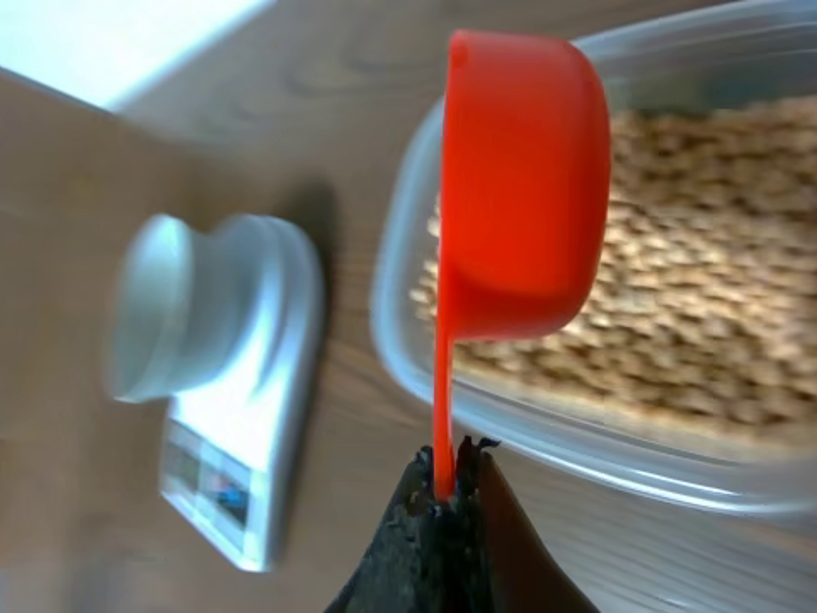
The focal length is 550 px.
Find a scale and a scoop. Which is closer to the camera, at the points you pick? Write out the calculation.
Scale: at (234, 418), depth ≈ 36.4 cm
Scoop: at (526, 155), depth ≈ 9.1 cm
Compare the depths: 9.1 < 36.4
Closer to the camera: scoop
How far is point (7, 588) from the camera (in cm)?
78.3
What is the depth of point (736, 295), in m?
0.144
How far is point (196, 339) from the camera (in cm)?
31.8
